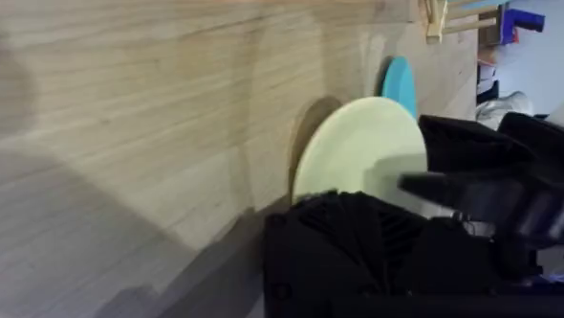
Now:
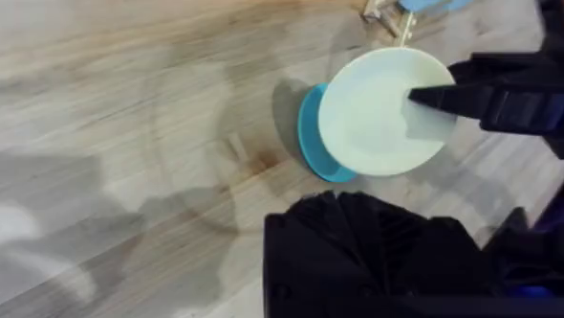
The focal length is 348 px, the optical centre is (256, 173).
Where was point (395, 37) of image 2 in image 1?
[430, 24]
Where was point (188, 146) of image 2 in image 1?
[300, 107]
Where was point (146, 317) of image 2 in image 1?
out of view
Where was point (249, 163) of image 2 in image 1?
hidden
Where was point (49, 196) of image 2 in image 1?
[126, 171]
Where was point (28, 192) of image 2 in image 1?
[88, 157]
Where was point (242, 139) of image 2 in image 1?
hidden
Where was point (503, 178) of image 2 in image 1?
hidden
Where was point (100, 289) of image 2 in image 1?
out of view
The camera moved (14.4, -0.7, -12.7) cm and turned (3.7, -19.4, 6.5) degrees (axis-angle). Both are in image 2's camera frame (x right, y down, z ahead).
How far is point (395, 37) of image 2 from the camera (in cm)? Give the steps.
In image 1: (430, 24)
Lens distortion: small
With the camera's turn undone = (430, 24) rotated by (-3.7, 19.4, -6.5) degrees = (582, -16)
Shift in x = 582 - 395 = 187 px
Pixels from centre = 582 - 256 = 326 px
Depth = (focal length * move right - pixels from centre * move ahead) / shift = (348 * 14.4 - 326 * (-12.7)) / 187 = (5011.2 - (-4140.2)) / 187 = 9151.4 / 187 = 48.9 cm
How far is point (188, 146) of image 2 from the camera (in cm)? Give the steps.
In image 1: (300, 107)
Lens distortion: small
With the camera's turn undone = (300, 107) rotated by (-3.7, 19.4, -6.5) degrees = (421, 112)
Shift in x = 421 - 188 = 233 px
Pixels from centre = 421 - 256 = 165 px
Depth = (focal length * move right - pixels from centre * move ahead) / shift = (348 * 14.4 - 165 * (-12.7)) / 233 = (5011.2 - (-2095.5)) / 233 = 7106.7 / 233 = 30.5 cm
